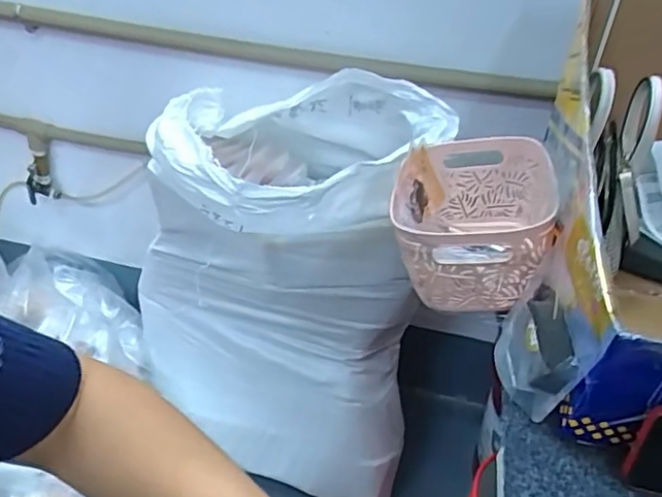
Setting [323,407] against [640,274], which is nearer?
[640,274]

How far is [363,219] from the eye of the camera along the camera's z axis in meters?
0.850

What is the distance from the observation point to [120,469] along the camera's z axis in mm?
362

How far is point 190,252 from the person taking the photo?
1031 millimetres

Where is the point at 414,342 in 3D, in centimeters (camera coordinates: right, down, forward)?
(18.4, 20.9, 131.1)

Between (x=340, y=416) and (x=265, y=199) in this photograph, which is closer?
(x=265, y=199)

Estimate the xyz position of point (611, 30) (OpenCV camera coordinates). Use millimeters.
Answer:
(303, -235, 639)

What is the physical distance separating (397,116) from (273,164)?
0.217m

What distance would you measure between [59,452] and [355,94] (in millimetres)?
725

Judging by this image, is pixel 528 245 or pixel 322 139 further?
pixel 322 139

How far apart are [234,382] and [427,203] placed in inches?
23.54

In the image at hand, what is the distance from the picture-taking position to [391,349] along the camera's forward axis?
1.103 meters

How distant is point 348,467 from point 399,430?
122 mm

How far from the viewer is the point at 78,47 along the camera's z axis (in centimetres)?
110.7

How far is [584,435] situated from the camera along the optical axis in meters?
0.488

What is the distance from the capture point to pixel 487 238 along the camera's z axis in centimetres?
54.8

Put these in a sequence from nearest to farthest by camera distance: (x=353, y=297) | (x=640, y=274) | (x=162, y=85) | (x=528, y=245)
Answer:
(x=528, y=245), (x=640, y=274), (x=353, y=297), (x=162, y=85)

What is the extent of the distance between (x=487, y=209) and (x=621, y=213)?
0.179 metres

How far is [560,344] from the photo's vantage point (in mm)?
483

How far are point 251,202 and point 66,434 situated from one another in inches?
16.32

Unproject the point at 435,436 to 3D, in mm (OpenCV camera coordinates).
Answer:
(242, 435, 1371)

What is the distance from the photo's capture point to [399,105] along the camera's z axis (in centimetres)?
94.4

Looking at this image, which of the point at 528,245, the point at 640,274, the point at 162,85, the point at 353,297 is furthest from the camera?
the point at 162,85
